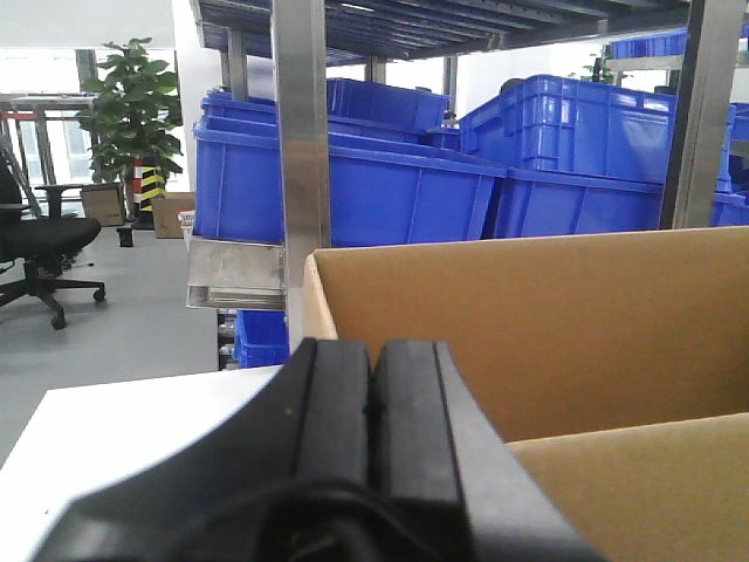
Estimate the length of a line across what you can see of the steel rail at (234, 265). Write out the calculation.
Real span ≈ 9.9 cm
Opposite edges: (234, 308), (235, 242)
Span in pixels = √((235 - 234)² + (308 - 242)²) = 66 px
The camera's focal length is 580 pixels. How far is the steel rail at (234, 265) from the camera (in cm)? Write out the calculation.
Depth = focal length · real span / span in pixels = 580 · 9.9 / 66 = 87.0 cm
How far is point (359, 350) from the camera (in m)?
0.10
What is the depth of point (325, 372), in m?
0.10
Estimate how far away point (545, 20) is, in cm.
111.4
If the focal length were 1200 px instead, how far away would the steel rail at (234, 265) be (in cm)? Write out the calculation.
Depth = focal length · real span / span in pixels = 1200 · 9.9 / 66 = 180.0 cm
